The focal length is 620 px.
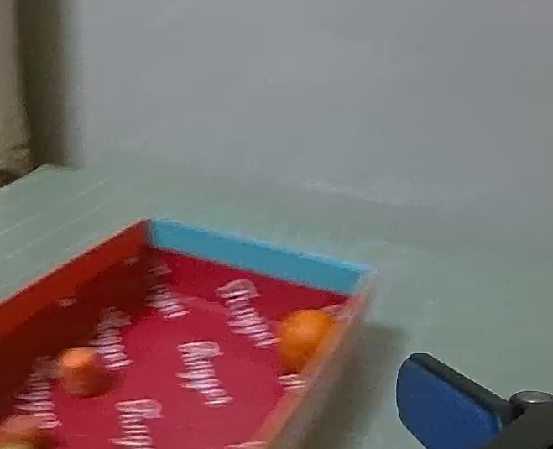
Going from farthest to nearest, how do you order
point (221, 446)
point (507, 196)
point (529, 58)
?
point (507, 196)
point (529, 58)
point (221, 446)

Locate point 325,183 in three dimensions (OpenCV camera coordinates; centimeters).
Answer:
(4.8, -4.0, 62.0)

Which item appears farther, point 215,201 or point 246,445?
point 215,201

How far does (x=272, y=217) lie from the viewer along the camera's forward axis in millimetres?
611

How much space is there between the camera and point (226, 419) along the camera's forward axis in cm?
33.1

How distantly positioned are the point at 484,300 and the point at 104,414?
0.298 m

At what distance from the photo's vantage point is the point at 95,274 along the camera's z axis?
1.273 ft

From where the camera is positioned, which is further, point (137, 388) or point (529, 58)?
point (529, 58)

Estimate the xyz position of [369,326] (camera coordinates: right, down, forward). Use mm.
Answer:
(66, 71, 435)

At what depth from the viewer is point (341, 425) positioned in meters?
0.335

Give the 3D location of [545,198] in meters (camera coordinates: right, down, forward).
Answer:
(0.244, -0.022, 0.532)

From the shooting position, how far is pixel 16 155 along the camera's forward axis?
698 mm

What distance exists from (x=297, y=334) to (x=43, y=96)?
1.751 feet

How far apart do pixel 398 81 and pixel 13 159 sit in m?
0.448

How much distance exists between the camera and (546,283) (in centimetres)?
50.0

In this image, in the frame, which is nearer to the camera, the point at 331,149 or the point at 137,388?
the point at 137,388

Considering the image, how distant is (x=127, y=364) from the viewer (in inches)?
14.49

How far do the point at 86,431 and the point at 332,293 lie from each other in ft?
0.564

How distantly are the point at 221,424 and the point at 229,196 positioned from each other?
1.179ft

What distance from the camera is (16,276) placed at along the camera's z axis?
0.459 m

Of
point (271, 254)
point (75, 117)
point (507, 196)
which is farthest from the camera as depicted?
point (75, 117)

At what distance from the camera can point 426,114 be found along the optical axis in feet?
1.824

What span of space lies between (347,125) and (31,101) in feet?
1.358
